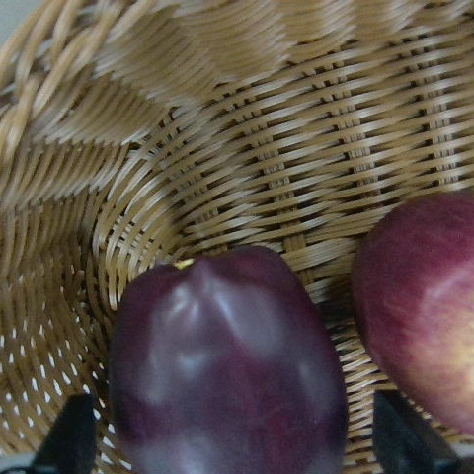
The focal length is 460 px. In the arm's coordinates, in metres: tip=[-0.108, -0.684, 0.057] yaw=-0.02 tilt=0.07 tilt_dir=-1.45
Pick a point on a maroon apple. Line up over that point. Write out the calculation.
Maroon apple: pixel (226, 377)
Going straight down, the gripper lands at: (230, 402)
Error right in the image ≈ -0.002 m
Error up in the image ≈ 0.022 m
Image right, in the arm's axes = (cos(yaw), sin(yaw)) = (cos(-0.02), sin(-0.02)) = (1.000, -0.020)
Image up, in the arm's axes = (-sin(yaw), cos(yaw)) = (0.020, 1.000)
Move = error right × image right + error up × image up = -0.002 × (1.000, -0.020) + 0.022 × (0.020, 1.000) = (-0.002, 0.022) m
New position = tip + move = (-0.108, -0.684) + (-0.002, 0.022) = (-0.110, -0.662) m
Distance to move = √((-0.002)² + 0.022²) = 0.022 m
Lined up already (within 0.02 m)? 0.022 ≥ 0.02, so no
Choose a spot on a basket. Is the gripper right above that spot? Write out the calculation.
Basket: pixel (131, 135)
Going straight down, the gripper lands at: (230, 402)
Error right in the image ≈ -0.033 m
Error up in the image ≈ 0.092 m
Image right, in the arm's axes = (cos(yaw), sin(yaw)) = (cos(-0.02), sin(-0.02)) = (1.000, -0.020)
Image up, in the arm's axes = (-sin(yaw), cos(yaw)) = (0.020, 1.000)
Move = error right × image right + error up × image up = -0.033 × (1.000, -0.020) + 0.092 × (0.020, 1.000) = (-0.031, 0.093) m
New position = tip + move = (-0.108, -0.684) + (-0.031, 0.093) = (-0.139, -0.591) m
Distance to move = √((-0.031)² + 0.093²) = 0.098 m
Lined up (within 0.02 m)? 0.098 ≥ 0.02, so no
